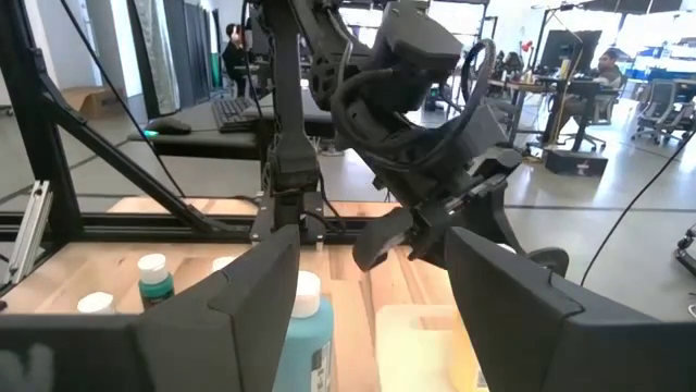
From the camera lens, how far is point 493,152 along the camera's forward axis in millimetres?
312

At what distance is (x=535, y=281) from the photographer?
6.9cm

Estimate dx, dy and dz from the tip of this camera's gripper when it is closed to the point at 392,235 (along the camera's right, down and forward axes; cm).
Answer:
(2.2, 0.8, 13.5)

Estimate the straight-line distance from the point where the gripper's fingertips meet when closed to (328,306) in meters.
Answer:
0.181

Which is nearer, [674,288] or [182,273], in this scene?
[182,273]

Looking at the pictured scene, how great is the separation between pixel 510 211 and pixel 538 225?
26.0 cm

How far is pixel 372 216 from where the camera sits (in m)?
0.719

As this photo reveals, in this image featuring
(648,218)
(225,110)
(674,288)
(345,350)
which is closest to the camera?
(345,350)

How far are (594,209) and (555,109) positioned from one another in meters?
1.440

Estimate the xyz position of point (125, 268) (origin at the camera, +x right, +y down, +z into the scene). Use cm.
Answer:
(-32.7, 10.5, 52.2)

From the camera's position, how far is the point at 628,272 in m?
2.160

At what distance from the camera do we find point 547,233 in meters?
2.592

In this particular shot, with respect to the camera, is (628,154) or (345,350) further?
(628,154)

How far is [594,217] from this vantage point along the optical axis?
289.5cm

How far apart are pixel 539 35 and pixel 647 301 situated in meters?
3.363

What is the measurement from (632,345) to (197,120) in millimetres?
1224

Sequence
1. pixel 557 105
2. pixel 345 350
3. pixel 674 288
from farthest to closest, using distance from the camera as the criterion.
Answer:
1. pixel 557 105
2. pixel 674 288
3. pixel 345 350

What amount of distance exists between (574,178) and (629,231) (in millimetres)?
1232

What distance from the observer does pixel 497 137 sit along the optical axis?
0.883 ft

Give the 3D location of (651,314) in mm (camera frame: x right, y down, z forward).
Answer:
(1598, 605, 1816)

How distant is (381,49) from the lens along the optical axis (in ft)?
0.894

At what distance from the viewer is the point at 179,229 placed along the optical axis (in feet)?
1.964

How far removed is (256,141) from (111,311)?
0.732 meters

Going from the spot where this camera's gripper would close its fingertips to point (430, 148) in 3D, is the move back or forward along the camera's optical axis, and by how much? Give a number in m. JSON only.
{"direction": "forward", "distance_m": 0.178}

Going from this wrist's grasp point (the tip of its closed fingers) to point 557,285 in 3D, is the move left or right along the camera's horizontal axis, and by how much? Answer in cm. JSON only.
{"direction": "right", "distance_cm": 3.1}

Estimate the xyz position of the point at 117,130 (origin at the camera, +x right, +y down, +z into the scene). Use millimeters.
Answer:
(-2777, -827, 4282)
